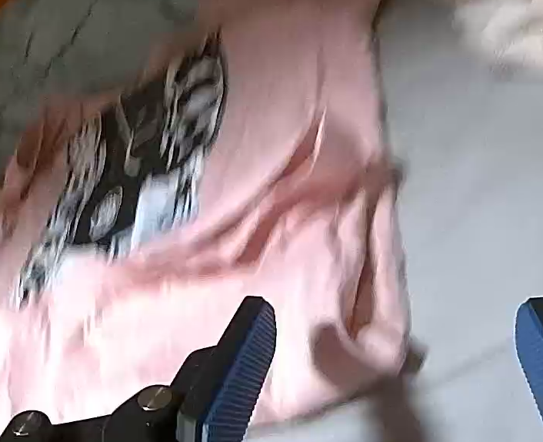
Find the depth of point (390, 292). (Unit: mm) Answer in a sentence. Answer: The camera is separated from point (390, 292) by 166 mm.
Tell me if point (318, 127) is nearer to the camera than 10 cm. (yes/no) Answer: no
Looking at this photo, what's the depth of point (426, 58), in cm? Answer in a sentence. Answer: From where the picture was taken, point (426, 58) is about 24.7 cm away.
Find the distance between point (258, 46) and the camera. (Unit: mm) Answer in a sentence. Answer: The distance between the lens and point (258, 46) is 330 mm.
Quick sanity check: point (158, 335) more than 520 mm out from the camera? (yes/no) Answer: no
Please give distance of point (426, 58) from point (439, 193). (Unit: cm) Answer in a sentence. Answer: The real-world distance between point (426, 58) and point (439, 193) is approximately 10.7 cm.
